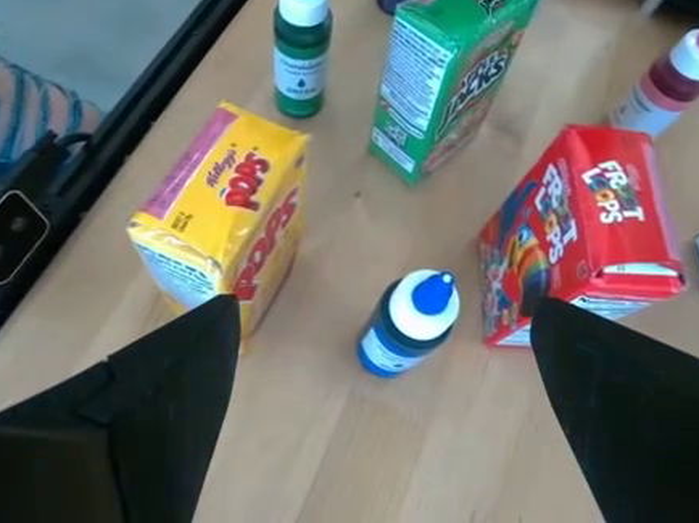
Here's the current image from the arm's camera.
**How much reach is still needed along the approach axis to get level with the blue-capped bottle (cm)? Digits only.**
9.3

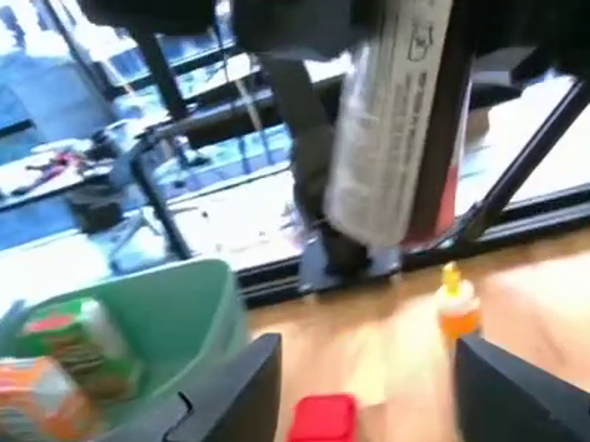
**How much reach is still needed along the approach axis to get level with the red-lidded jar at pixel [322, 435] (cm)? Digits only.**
16.9

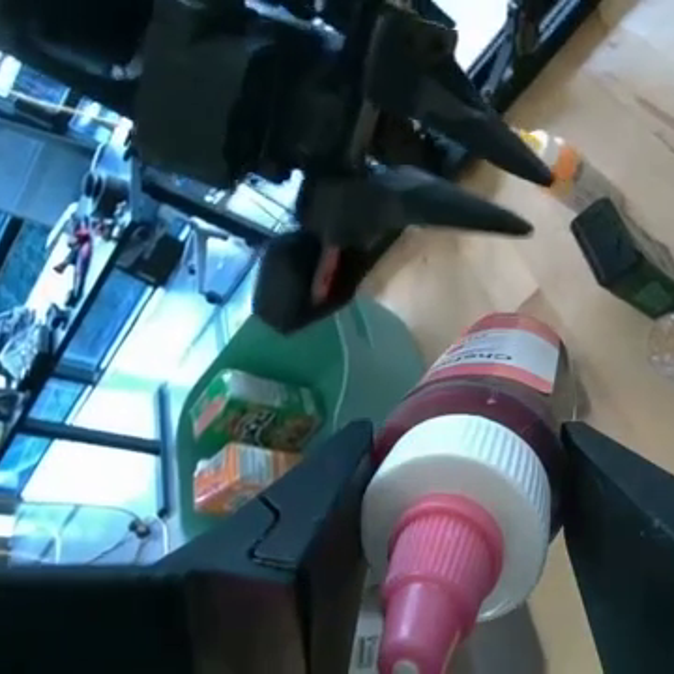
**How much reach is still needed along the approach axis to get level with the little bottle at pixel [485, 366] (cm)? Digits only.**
0.7

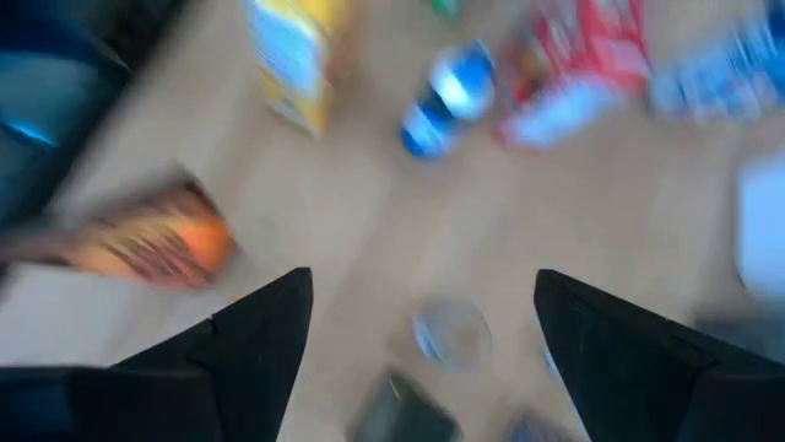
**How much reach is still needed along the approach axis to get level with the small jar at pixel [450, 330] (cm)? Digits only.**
10.2

